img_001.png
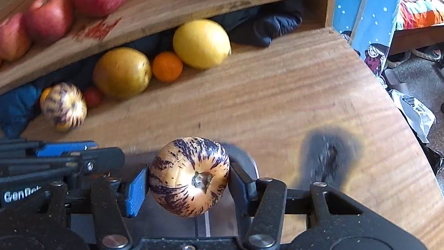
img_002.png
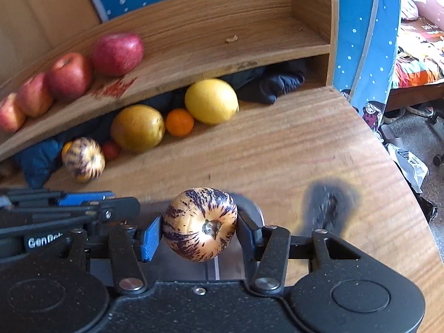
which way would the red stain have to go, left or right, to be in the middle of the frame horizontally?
right

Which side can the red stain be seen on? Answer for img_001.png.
left

